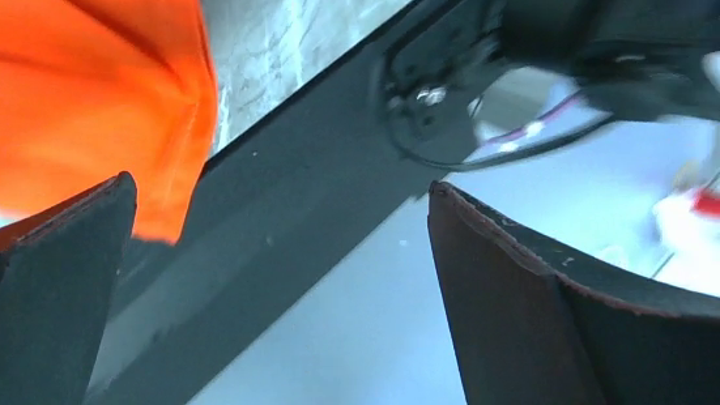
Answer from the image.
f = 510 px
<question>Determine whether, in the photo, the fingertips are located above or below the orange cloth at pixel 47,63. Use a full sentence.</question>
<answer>The fingertips appear below the orange cloth at pixel 47,63 in the photo.</answer>
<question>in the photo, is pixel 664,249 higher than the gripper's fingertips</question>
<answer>No.</answer>
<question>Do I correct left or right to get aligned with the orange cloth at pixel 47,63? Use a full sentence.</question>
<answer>To line up with the orange cloth at pixel 47,63, the gripper must shift left.</answer>
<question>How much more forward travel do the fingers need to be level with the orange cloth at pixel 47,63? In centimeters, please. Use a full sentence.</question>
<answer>Ignoring sideways offset, the orange cloth at pixel 47,63 is ahead of the fingertips along the approach axis by 6.8 cm.</answer>
